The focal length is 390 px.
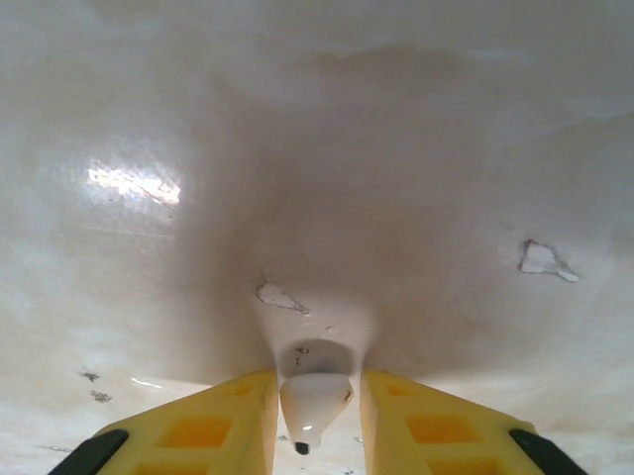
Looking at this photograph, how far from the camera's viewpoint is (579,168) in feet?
0.211

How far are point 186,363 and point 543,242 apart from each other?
0.260 ft

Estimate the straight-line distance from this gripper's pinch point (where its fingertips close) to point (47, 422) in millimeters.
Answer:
73

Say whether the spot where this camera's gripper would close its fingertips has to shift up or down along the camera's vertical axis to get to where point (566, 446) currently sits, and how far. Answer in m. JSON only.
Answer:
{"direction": "down", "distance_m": 0.026}

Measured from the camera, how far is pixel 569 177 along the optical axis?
6.5 centimetres

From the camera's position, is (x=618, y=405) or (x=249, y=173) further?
(x=618, y=405)

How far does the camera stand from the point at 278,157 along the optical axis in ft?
0.203

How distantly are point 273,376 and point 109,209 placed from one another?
4.8cm

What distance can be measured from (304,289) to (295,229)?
0.047 ft

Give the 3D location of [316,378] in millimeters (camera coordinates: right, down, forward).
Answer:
(0, 31, 89)

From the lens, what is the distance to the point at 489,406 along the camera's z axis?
0.102 m

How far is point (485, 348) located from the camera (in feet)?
0.292

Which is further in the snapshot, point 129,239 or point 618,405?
point 618,405

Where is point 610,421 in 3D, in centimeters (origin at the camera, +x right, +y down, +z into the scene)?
(8.2, 5.0, 10.8)

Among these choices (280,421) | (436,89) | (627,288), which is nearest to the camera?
(436,89)

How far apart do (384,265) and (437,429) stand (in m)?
0.032

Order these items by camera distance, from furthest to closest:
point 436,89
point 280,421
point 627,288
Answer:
point 280,421, point 627,288, point 436,89

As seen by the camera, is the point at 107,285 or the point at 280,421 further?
the point at 280,421

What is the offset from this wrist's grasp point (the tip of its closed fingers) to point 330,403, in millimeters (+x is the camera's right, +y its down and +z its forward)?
(2, 1, -6)

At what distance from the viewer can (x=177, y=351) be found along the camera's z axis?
0.087 metres

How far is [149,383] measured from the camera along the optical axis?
0.304 ft

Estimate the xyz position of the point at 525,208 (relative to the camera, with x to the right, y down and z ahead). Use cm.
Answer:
(3.7, -0.6, 6.8)

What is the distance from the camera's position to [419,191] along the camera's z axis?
2.59 inches

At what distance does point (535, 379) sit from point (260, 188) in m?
0.083

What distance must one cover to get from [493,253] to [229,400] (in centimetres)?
5.8

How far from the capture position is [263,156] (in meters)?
0.062

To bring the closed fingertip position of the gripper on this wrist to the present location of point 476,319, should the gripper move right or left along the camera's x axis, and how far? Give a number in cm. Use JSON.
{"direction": "right", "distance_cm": 3.4}
